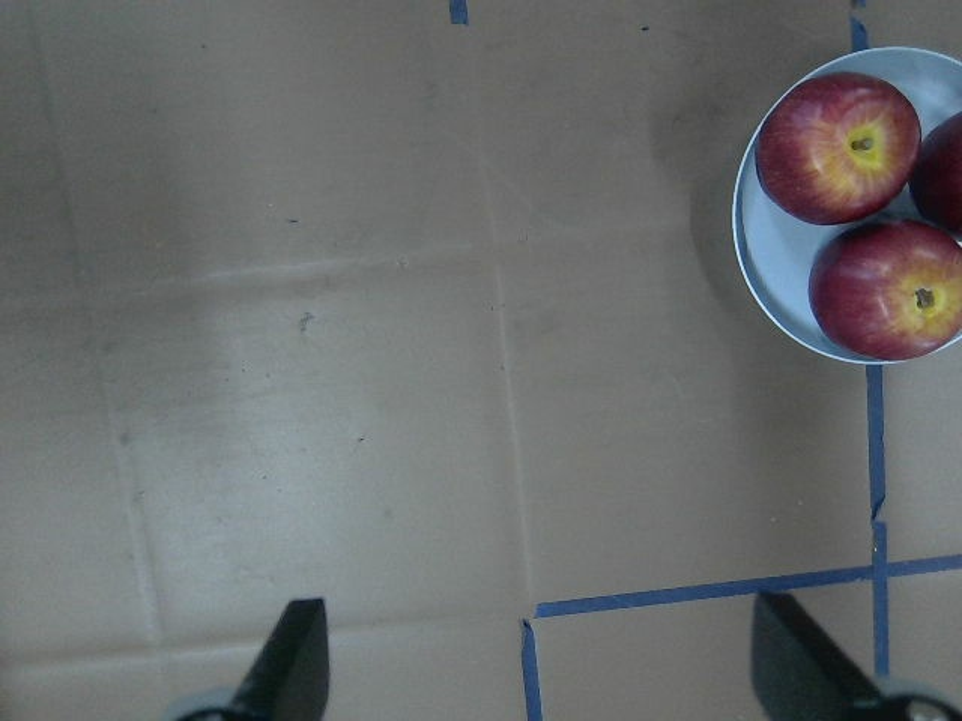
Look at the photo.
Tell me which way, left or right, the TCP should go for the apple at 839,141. right
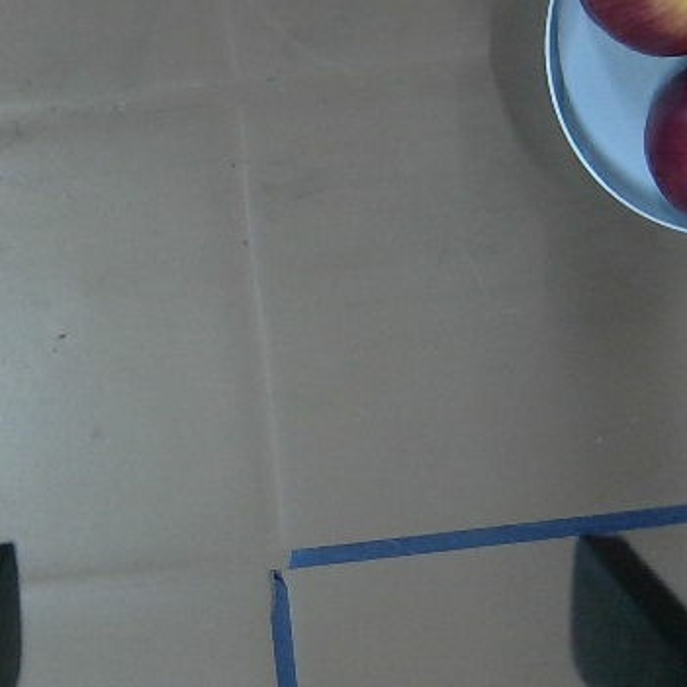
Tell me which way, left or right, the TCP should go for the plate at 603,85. right
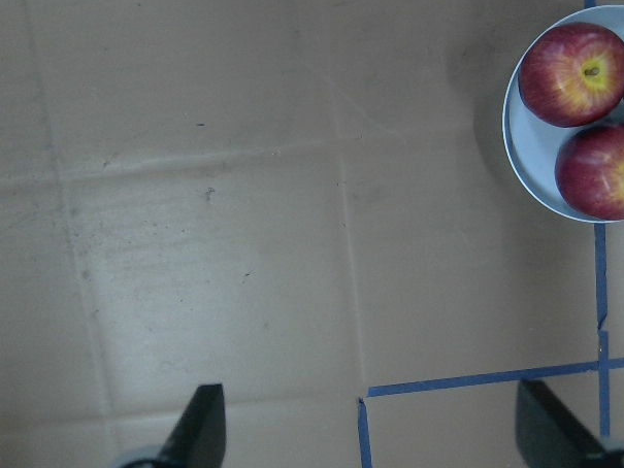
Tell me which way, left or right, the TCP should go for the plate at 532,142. right
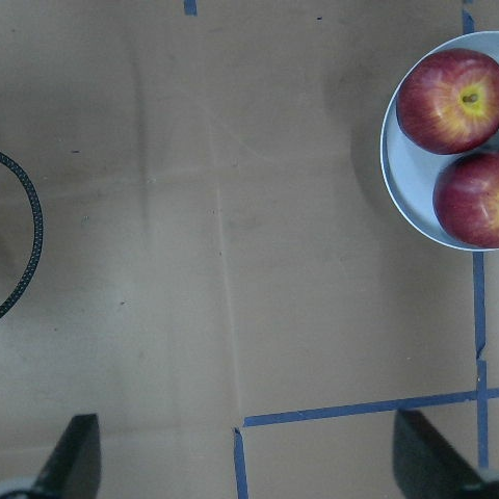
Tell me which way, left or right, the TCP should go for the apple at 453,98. right
